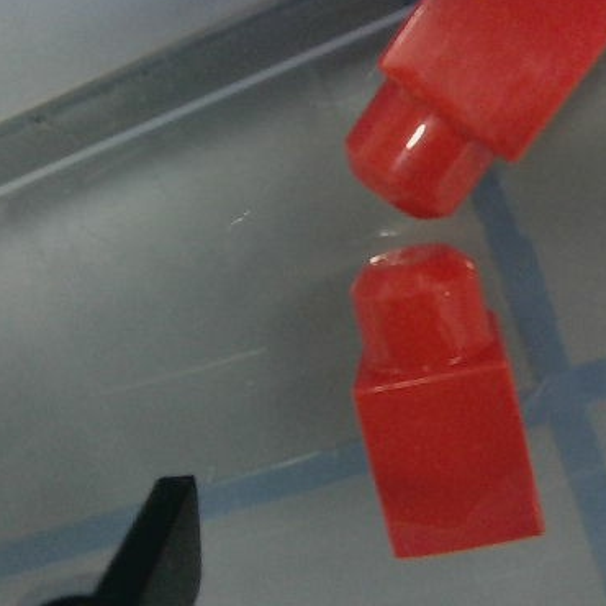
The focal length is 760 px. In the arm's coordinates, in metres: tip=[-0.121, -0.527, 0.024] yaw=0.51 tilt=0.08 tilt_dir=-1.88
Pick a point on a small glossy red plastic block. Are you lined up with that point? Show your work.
Small glossy red plastic block: pixel (436, 402)
Spot straight below the gripper: (425, 488)
Gap right in the image ~ 0.002 m
Gap up in the image ~ 0.024 m
Image right, in the arm's axes = (cos(yaw), sin(yaw)) = (cos(0.51), sin(0.51)) = (0.873, 0.488)
Image up, in the arm's axes = (-sin(yaw), cos(yaw)) = (-0.488, 0.873)
Move = gap right * image right + gap up * image up = 0.002 * (0.873, 0.488) + 0.024 * (-0.488, 0.873) = (-0.010, 0.022) m
Goal = tip + move = (-0.121, -0.527) + (-0.010, 0.022) = (-0.131, -0.505) m
Length of the move = sqrt((-0.010)**2 + 0.022**2) = 0.024 m
Lined up (within 0.02 m)? 0.024 >= 0.02, so no
